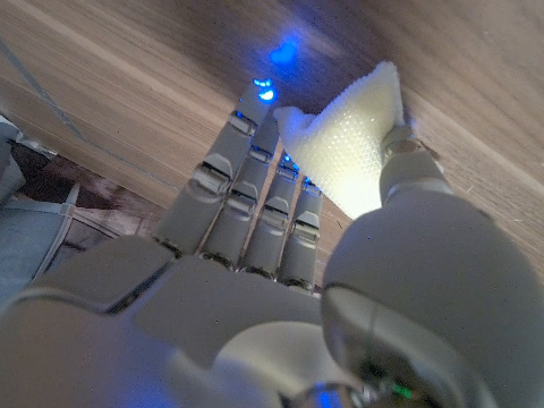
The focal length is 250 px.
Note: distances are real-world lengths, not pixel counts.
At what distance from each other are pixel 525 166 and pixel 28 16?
0.330m

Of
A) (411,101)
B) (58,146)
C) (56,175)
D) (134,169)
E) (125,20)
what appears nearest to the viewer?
(411,101)

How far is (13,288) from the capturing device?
1.785ft

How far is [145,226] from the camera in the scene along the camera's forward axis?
0.632 metres

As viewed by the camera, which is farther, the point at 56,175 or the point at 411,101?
the point at 56,175

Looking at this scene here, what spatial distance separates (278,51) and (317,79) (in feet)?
0.078

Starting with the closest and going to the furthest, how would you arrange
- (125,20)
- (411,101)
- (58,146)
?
(411,101)
(125,20)
(58,146)

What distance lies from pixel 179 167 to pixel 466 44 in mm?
314

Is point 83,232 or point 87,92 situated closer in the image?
point 87,92

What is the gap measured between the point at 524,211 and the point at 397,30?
5.24 inches

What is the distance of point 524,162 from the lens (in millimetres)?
121

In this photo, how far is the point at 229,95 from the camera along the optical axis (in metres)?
0.173

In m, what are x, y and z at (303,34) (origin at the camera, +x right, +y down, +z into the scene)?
(0.014, -0.070, 0.115)

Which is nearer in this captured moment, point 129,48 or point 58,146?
point 129,48

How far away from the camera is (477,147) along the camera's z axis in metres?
0.126

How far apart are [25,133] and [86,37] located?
0.563 meters

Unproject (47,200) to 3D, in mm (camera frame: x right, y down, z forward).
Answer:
(-513, -7, 587)

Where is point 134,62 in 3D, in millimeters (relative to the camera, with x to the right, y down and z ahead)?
(-98, -93, 186)

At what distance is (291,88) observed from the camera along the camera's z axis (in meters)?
0.144

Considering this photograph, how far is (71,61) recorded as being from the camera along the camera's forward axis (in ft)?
0.730

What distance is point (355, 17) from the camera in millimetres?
100

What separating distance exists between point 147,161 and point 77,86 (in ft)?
0.419

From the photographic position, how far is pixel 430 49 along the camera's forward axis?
98 mm
